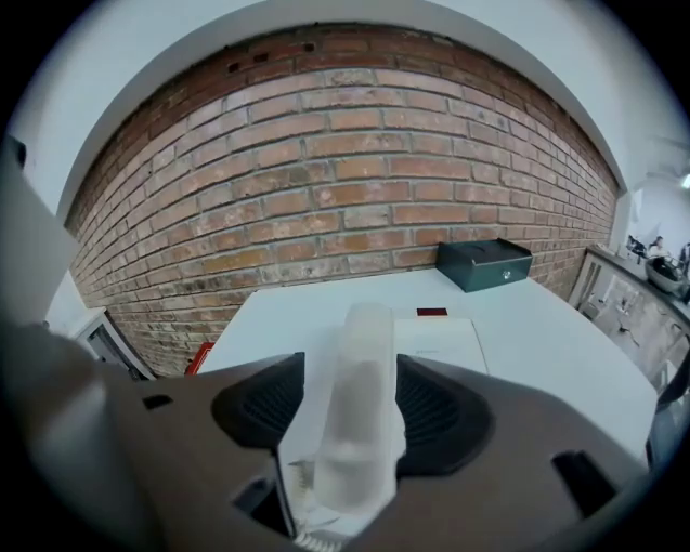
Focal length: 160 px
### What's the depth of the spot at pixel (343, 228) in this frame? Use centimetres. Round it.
40 cm

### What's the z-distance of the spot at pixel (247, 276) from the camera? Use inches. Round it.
17 in

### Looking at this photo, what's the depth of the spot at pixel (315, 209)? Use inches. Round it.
15 in

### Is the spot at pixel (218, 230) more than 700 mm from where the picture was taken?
No

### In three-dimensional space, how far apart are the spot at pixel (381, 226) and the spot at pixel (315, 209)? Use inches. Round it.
7 in

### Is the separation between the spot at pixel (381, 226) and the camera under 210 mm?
No

